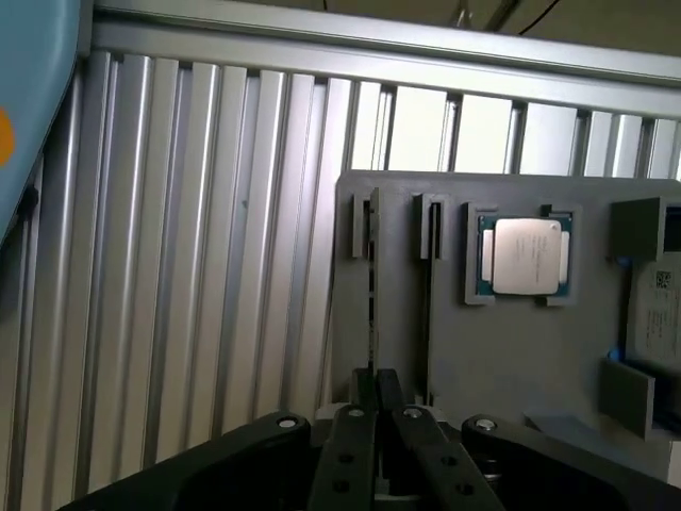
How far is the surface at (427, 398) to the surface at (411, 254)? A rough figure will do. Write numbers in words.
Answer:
Eight centimetres
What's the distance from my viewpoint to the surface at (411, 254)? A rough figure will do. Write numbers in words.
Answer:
Twenty-four centimetres
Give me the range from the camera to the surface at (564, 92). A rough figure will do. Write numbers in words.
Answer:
Twenty-five centimetres
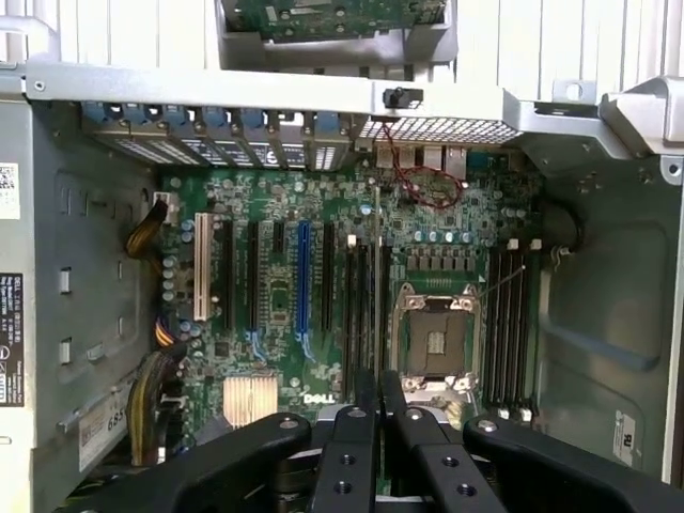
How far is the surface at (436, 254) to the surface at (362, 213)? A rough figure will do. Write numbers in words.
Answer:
Seven centimetres
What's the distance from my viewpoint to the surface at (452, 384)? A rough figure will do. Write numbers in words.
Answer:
Thirty-seven centimetres
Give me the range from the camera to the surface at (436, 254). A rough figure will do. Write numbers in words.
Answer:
Thirty-six centimetres
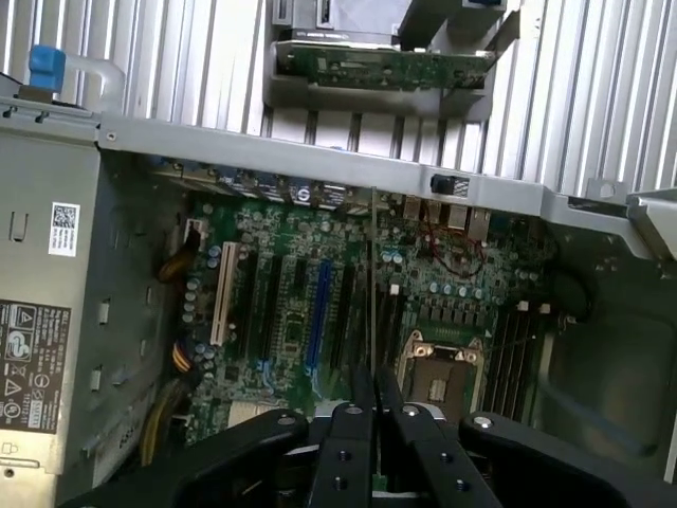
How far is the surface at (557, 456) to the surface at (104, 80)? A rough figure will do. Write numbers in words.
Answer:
Twenty-six centimetres
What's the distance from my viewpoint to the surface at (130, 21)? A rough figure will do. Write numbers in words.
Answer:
Thirty-five centimetres
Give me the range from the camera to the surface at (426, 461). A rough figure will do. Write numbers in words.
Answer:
Eight centimetres
